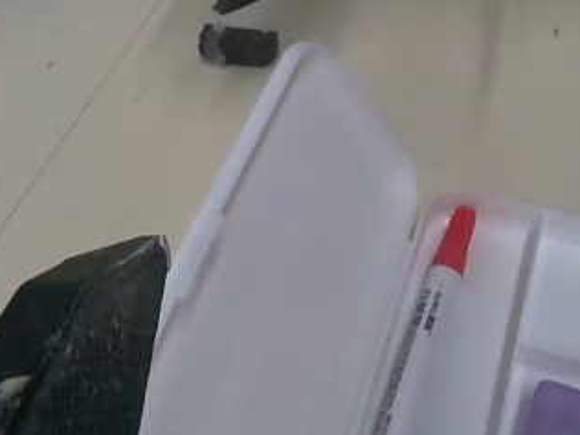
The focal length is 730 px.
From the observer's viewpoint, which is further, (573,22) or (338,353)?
(573,22)

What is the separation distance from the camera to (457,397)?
25.9 centimetres

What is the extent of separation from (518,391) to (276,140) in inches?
4.92

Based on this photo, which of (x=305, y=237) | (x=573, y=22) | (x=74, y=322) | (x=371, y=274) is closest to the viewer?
(x=74, y=322)

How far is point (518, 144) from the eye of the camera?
0.322m

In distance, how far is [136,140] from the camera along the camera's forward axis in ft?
1.181

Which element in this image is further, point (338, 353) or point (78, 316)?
point (338, 353)

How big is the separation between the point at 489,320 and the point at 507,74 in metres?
0.137

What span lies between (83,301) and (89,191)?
0.916 ft

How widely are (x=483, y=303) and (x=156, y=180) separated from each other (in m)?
0.159

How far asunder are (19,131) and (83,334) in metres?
0.326

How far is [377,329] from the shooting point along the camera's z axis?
10.89 inches

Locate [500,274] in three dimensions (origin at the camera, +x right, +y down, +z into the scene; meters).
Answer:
(0.084, 0.023, 0.284)

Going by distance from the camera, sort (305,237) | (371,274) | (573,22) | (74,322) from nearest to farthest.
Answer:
(74,322) < (305,237) < (371,274) < (573,22)

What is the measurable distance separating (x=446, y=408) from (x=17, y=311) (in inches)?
8.19

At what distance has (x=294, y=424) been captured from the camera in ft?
0.803

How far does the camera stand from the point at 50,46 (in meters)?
0.408

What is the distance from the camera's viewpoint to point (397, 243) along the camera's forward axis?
293mm

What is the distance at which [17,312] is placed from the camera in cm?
7.6

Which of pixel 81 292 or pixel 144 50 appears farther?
pixel 144 50

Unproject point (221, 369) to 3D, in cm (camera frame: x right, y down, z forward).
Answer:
(-1.9, 4.4, 21.3)

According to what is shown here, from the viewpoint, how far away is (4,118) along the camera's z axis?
0.381 m

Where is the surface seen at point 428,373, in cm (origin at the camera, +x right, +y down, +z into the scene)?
(5.1, 5.8, 26.6)
